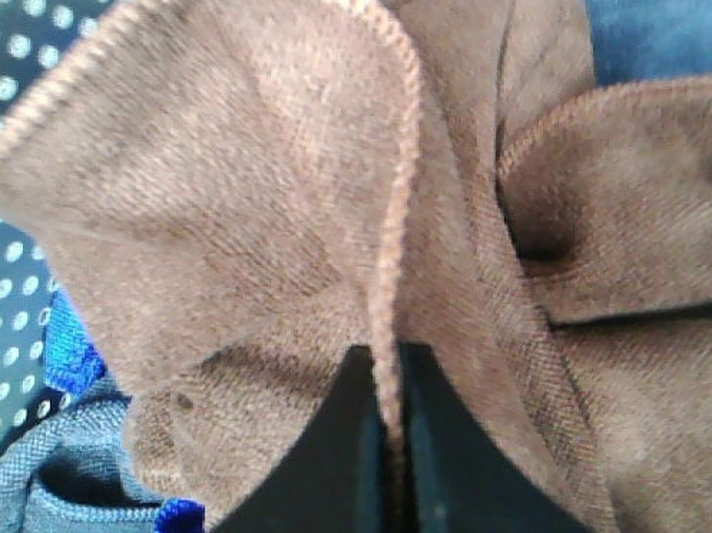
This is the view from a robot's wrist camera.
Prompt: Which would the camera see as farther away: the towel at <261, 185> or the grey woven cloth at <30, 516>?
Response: the grey woven cloth

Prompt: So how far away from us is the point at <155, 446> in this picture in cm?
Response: 17.5 cm

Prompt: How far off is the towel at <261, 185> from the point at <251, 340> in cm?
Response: 4.0 cm

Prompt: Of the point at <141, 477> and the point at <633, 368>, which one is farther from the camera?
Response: the point at <141, 477>

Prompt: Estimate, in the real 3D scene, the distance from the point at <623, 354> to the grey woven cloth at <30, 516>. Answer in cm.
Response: 17.2 cm

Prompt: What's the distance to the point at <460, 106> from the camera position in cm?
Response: 13.7 cm

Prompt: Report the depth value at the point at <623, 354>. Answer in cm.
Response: 14.5 cm

